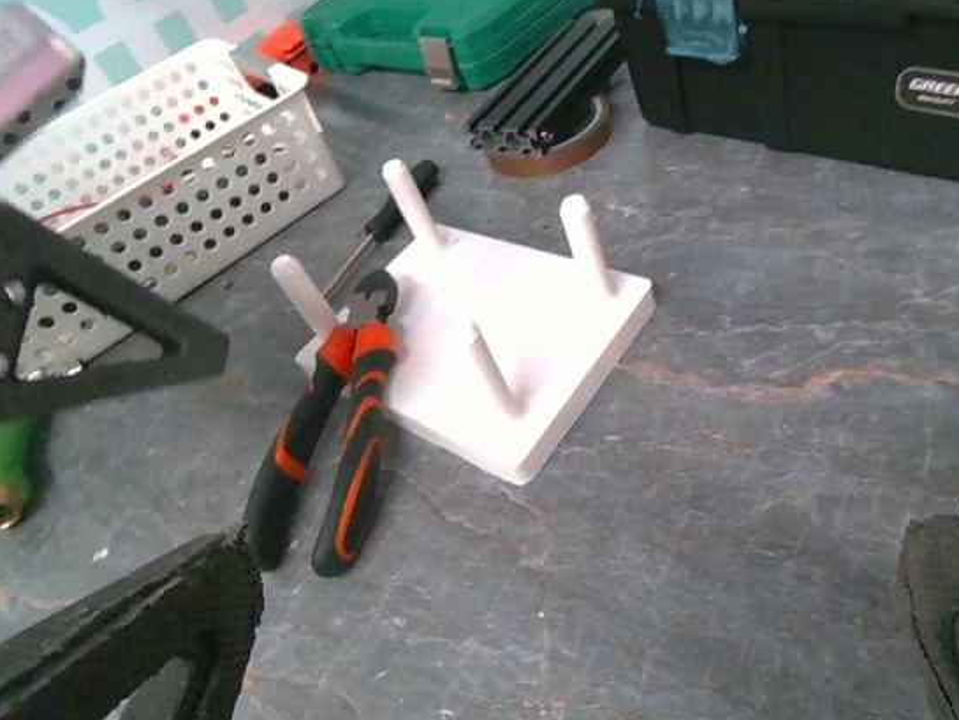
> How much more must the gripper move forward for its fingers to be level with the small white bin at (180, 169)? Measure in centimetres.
34.9
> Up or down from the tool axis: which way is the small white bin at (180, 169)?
down
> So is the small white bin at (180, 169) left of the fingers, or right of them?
left
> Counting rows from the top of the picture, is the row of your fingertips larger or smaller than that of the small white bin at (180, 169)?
larger
